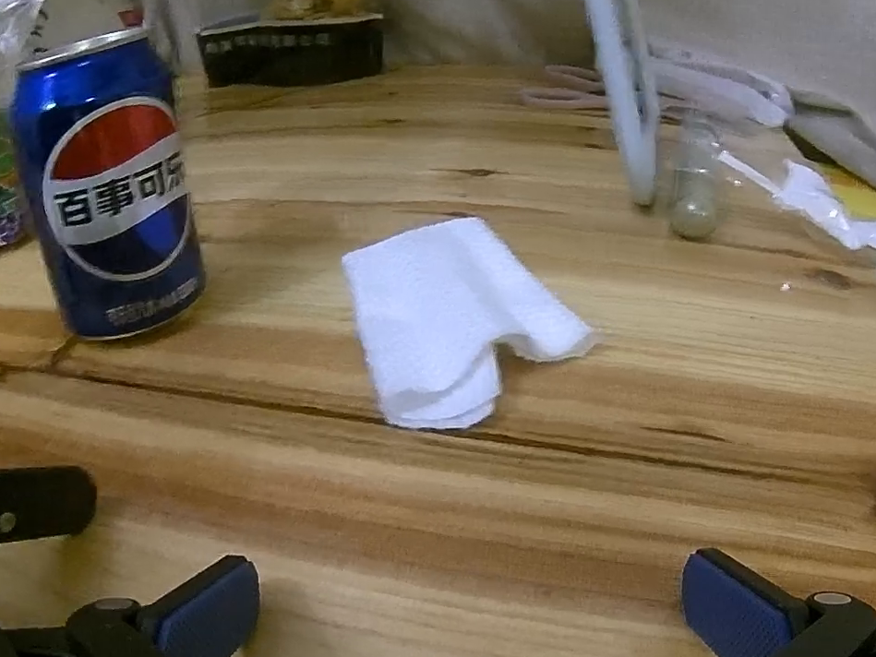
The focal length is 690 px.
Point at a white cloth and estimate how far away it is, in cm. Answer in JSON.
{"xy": [438, 292], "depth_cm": 24.6}
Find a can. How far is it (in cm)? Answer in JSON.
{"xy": [94, 125], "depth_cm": 19.4}
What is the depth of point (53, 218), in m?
0.20
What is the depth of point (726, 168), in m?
0.31
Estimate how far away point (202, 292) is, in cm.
26.1
